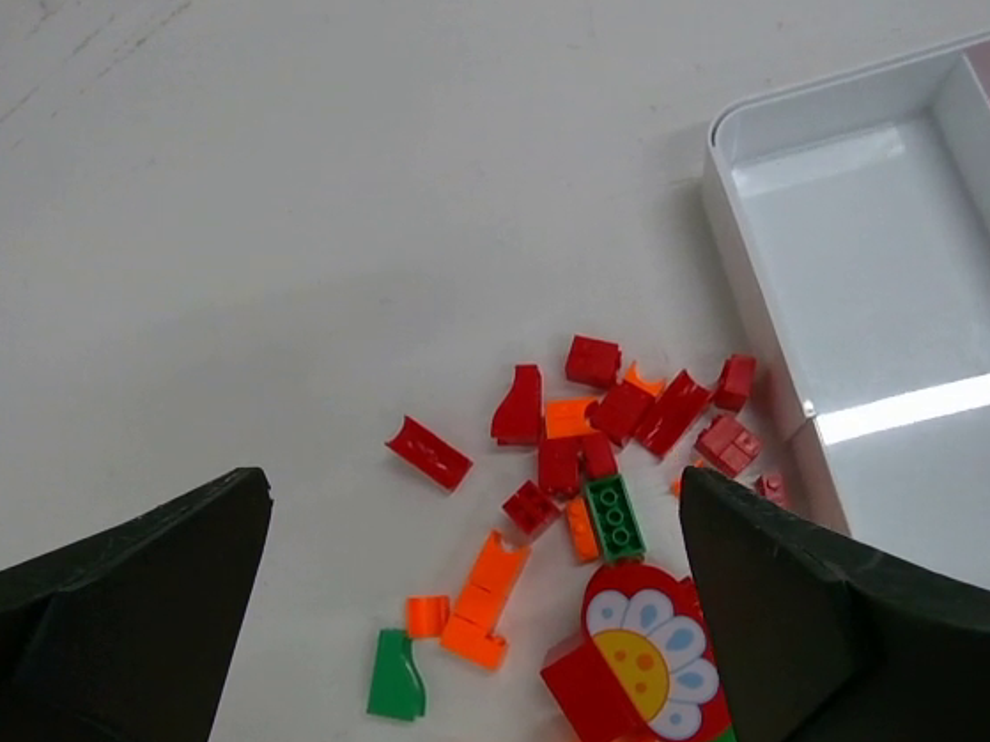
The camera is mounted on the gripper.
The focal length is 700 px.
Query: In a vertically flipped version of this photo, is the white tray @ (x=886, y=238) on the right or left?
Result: right
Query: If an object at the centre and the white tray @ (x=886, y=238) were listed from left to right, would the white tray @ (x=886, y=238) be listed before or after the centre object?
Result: after
